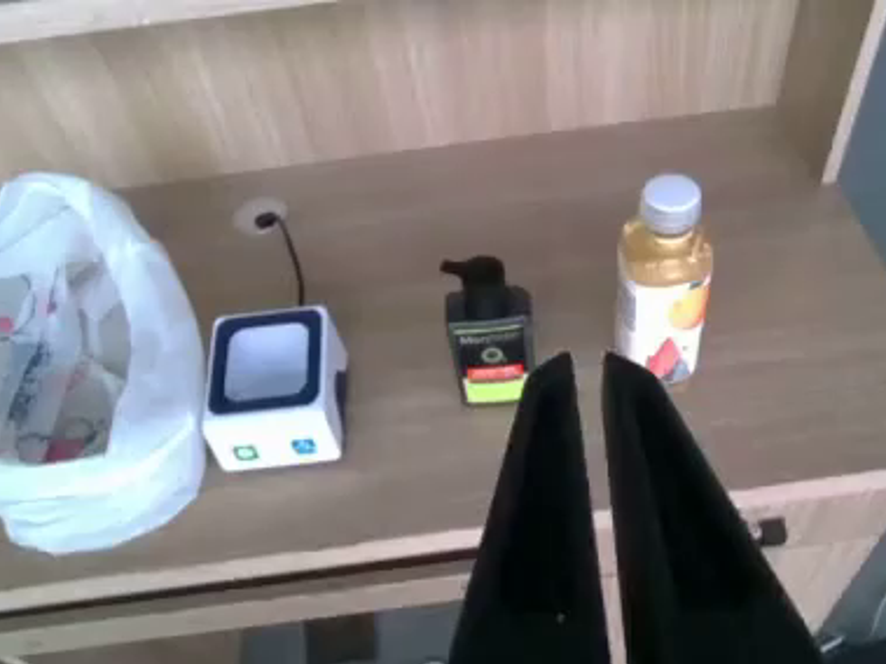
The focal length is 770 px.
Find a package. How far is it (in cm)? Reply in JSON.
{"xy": [47, 358], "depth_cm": 67.5}
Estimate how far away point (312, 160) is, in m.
0.819
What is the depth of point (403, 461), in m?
0.602
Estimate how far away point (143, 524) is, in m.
0.564
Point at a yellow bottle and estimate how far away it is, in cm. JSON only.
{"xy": [667, 246], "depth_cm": 49.5}
